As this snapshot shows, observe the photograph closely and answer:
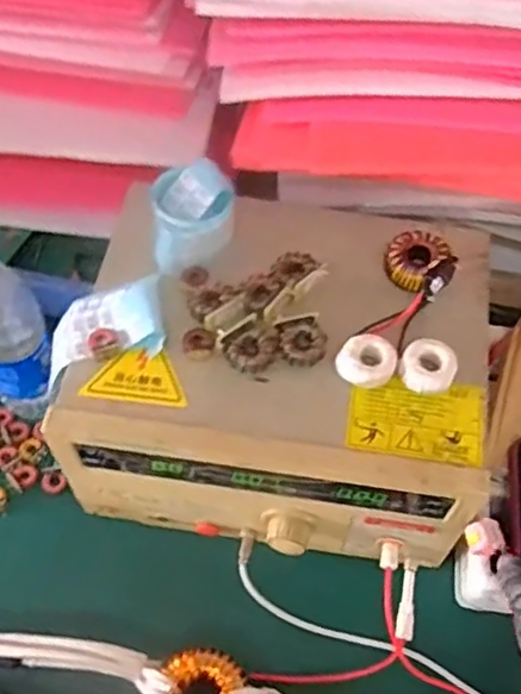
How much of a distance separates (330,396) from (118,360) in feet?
0.529

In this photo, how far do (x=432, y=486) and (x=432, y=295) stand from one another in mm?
165

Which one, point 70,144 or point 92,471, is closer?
point 92,471

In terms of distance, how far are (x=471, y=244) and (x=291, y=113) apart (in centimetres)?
18.6

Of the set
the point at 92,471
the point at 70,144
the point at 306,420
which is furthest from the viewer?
the point at 70,144

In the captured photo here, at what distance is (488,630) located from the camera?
0.590 m

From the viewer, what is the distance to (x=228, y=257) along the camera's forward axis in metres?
0.635

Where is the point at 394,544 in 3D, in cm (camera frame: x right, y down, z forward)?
(11.1, 16.4, 58.1)

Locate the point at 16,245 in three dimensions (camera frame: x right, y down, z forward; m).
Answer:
(-0.243, -0.098, 0.749)

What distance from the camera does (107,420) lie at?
1.742ft

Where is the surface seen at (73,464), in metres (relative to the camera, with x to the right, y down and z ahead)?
(-0.144, 0.092, 0.556)

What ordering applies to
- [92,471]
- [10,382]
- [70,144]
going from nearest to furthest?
1. [92,471]
2. [10,382]
3. [70,144]

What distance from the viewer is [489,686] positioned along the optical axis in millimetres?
572

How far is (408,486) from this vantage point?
1.600ft

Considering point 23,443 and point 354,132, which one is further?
point 23,443

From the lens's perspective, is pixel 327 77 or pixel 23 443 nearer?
pixel 327 77

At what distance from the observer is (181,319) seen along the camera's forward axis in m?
0.562

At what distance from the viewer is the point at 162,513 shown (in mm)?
604

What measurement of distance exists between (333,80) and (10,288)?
1.007ft

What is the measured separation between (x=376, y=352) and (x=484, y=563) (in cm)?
19.6

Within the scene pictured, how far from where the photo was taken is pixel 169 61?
2.255 feet

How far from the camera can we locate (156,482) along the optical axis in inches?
23.18

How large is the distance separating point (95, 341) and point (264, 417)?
0.465 feet
